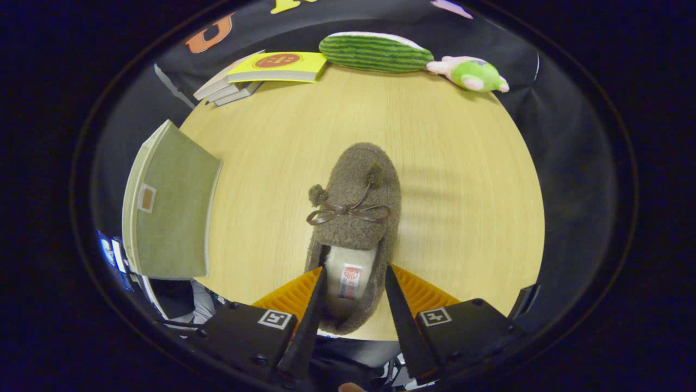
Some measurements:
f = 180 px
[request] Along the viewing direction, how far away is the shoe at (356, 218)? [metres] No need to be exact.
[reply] ~0.15 metres
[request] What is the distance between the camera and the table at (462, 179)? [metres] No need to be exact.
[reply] ~0.23 metres
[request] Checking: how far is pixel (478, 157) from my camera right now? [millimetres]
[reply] ~238 millimetres
